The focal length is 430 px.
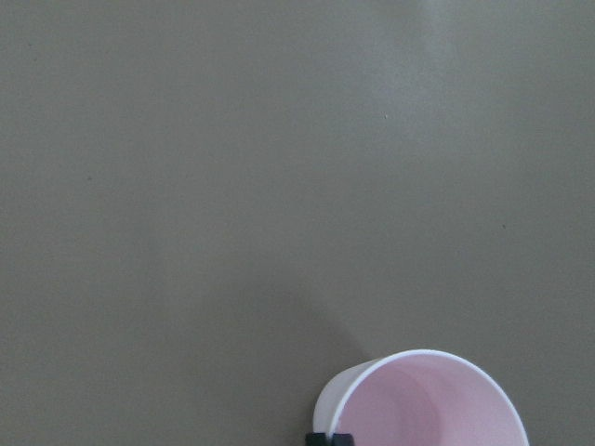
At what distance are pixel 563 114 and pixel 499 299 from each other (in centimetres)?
14.5

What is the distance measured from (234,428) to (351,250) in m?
0.115

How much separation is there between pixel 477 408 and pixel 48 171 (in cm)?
25.1

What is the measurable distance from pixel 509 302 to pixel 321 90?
0.573 feet

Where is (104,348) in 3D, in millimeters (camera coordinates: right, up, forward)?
(-98, -63, 220)

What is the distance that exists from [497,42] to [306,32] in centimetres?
14.0

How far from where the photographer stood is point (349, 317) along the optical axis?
9.60 inches

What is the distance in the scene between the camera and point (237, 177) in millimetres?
253

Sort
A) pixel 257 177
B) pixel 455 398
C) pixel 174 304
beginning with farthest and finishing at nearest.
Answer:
1. pixel 257 177
2. pixel 174 304
3. pixel 455 398

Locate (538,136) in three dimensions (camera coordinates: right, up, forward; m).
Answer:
(0.164, 0.061, 0.295)

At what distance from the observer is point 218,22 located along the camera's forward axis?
27.5 cm

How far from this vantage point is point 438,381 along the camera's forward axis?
0.210 m

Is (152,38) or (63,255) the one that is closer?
(63,255)

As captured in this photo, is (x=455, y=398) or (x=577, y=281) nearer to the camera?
(x=455, y=398)

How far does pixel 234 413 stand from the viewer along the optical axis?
22.3cm

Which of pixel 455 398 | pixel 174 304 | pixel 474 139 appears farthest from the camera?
pixel 474 139

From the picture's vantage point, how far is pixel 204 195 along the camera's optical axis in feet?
0.811

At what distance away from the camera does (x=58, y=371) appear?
0.703 ft

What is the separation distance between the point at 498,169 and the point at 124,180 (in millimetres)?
233

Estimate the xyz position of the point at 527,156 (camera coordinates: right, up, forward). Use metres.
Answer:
(0.154, 0.046, 0.289)

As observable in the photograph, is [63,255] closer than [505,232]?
Yes

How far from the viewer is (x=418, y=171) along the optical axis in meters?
0.273

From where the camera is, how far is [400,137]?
0.277 metres
